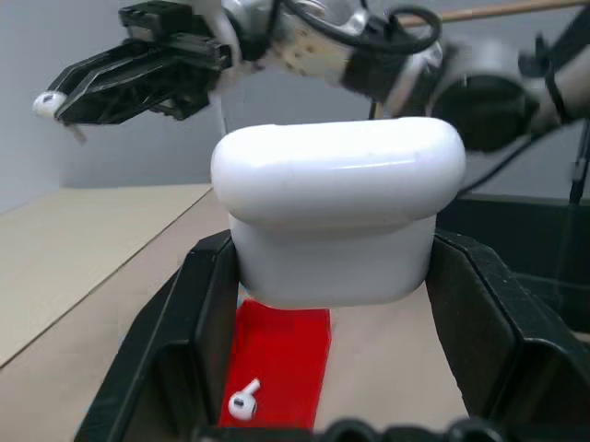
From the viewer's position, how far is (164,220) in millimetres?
591

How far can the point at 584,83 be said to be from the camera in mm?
245

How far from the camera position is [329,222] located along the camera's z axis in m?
0.073

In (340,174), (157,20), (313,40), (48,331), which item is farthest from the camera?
(48,331)

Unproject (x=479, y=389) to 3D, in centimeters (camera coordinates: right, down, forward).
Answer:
(3.4, 3.1, 6.7)

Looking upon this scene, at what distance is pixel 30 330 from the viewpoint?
34.7 cm

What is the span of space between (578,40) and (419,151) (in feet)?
0.898

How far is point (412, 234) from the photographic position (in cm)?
8.1

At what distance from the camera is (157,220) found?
595mm

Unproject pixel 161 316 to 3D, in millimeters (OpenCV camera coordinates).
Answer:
(-24, 16, 64)

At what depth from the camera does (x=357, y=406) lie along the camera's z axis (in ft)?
0.743

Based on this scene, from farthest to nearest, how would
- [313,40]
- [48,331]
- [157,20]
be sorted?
[48,331]
[313,40]
[157,20]

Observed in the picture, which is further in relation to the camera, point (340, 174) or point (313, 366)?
point (313, 366)

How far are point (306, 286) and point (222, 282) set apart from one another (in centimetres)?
2.1

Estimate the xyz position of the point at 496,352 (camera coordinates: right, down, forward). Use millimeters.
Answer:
(35, 22, 62)

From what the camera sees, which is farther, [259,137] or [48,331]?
[48,331]

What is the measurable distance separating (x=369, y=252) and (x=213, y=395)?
1.73 inches

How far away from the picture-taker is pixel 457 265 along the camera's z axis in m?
0.077

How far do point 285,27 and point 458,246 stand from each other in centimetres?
21.9

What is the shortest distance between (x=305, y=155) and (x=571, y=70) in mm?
278

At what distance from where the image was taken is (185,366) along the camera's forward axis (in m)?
0.061

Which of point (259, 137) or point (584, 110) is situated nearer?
point (259, 137)

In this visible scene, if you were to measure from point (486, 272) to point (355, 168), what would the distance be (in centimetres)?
3.3
